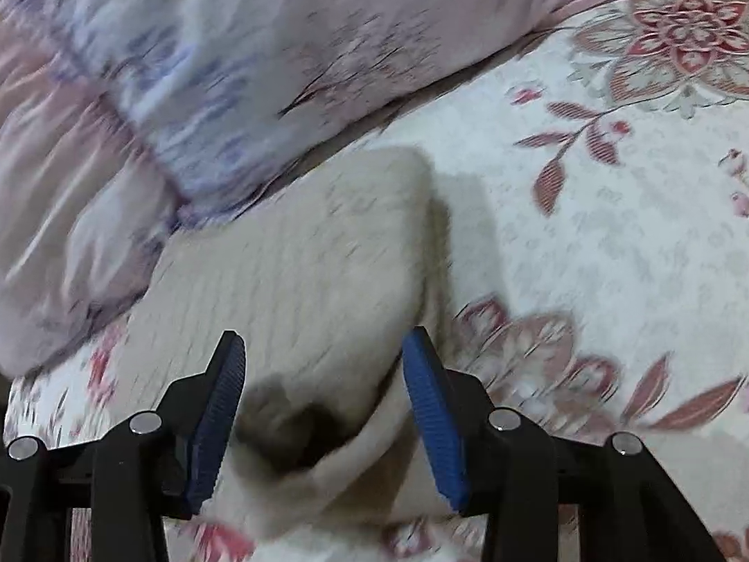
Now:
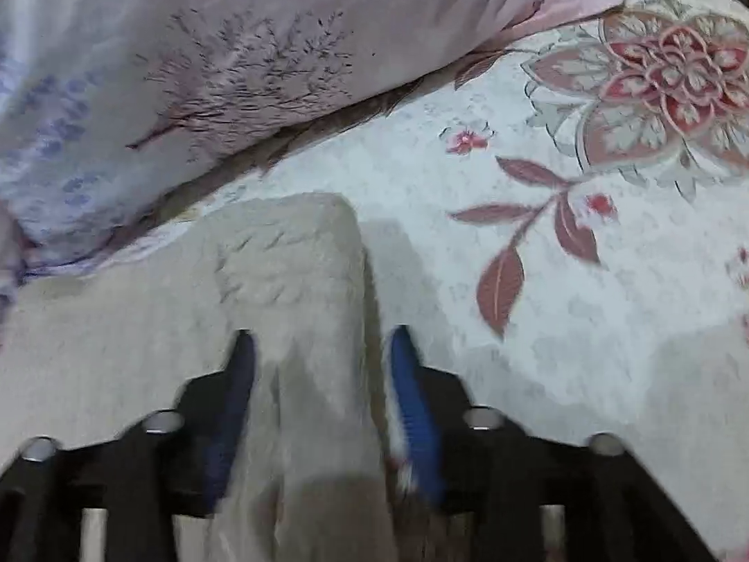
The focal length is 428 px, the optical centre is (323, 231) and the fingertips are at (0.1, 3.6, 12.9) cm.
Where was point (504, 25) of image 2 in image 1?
[551, 9]
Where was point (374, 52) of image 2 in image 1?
[455, 35]
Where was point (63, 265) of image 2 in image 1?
[212, 215]
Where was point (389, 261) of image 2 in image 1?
[471, 178]
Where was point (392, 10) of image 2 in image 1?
[464, 4]
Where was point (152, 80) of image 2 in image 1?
[295, 61]
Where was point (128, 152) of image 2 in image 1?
[275, 118]
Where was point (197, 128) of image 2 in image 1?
[328, 98]
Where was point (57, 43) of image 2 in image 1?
[222, 35]
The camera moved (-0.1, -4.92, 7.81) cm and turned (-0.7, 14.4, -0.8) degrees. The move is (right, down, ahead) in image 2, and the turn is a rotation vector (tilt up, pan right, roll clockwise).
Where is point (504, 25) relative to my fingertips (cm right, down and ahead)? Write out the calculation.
Same point in image 1: (551, 9)
Lens distortion: too large to triangulate
Depth by eye ≈ 22.4 cm
Right of the camera ≈ 11.2 cm
Down from the camera ≈ -12.7 cm
Offset = (right, down, depth) − fingertips = (11.2, -12.7, 22.4) − (0.1, 3.6, 12.9) = (11.1, -16.3, 9.5) cm
Between the fingers? no
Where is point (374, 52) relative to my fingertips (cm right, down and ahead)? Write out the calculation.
Same point in image 1: (455, 35)
Lens distortion: too large to triangulate
Depth by eye ≈ 21.2 cm
Right of the camera ≈ 2.7 cm
Down from the camera ≈ -9.5 cm
Offset = (right, down, depth) − fingertips = (2.7, -9.5, 21.2) − (0.1, 3.6, 12.9) = (2.6, -13.1, 8.3) cm
Between the fingers? no
